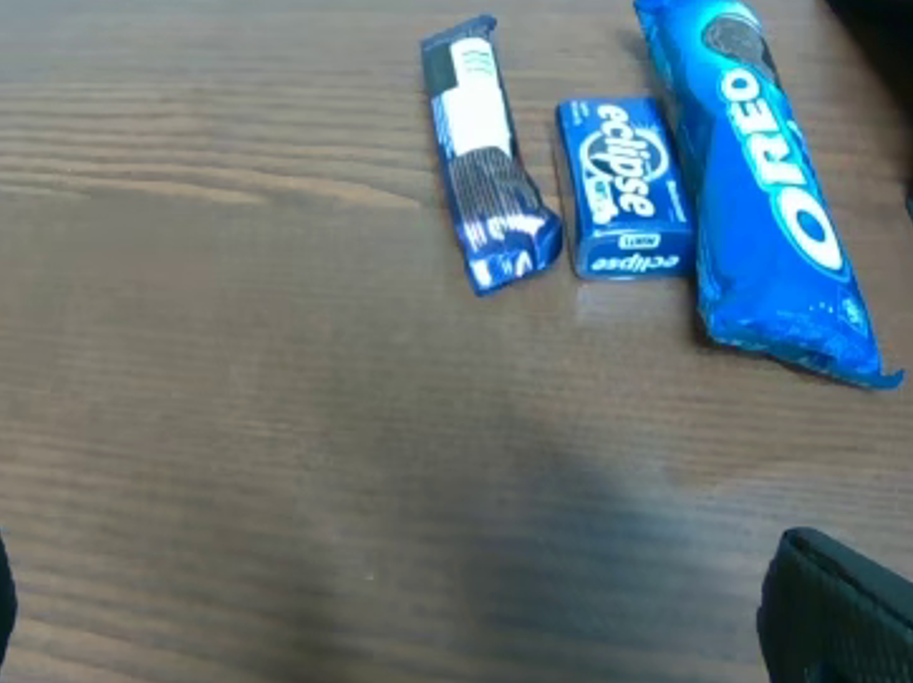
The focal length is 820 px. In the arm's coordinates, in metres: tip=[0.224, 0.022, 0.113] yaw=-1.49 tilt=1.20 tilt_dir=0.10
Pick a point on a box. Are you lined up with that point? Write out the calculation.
Box: pixel (629, 218)
Where the gripper would land, going straight down: below the image
Offset right in the image ~ 0.077 m
Offset up in the image ~ 0.160 m
Image right, in the arm's axes = (cos(yaw), sin(yaw)) = (cos(-1.49), sin(-1.49)) = (0.081, -0.997)
Image up, in the arm's axes = (-sin(yaw), cos(yaw)) = (0.997, 0.081)
Move = offset right * image right + offset up * image up = 0.077 * (0.081, -0.997) + 0.160 * (0.997, 0.081) = (0.166, -0.064) m
New position = tip + move = (0.224, 0.022) + (0.166, -0.064) = (0.390, -0.042) m
Distance to move = sqrt(0.166**2 + (-0.064)**2) = 0.178 m
Lined up (within 0.02 m)? 0.178 >= 0.02, so no
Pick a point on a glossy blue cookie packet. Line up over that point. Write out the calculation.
Glossy blue cookie packet: pixel (780, 291)
Where the gripper would land, going straight down: below the image
Offset right in the image ~ 0.110 m
Offset up in the image ~ 0.117 m
Image right, in the arm's axes = (cos(yaw), sin(yaw)) = (cos(-1.49), sin(-1.49)) = (0.081, -0.997)
Image up, in the arm's axes = (-sin(yaw), cos(yaw)) = (0.997, 0.081)
Move = offset right * image right + offset up * image up = 0.110 * (0.081, -0.997) + 0.117 * (0.997, 0.081) = (0.126, -0.100) m
New position = tip + move = (0.224, 0.022) + (0.126, -0.100) = (0.350, -0.078) m
Distance to move = sqrt(0.126**2 + (-0.100)**2) = 0.161 m
Already lined up (within 0.02 m)? 0.161 >= 0.02, so no
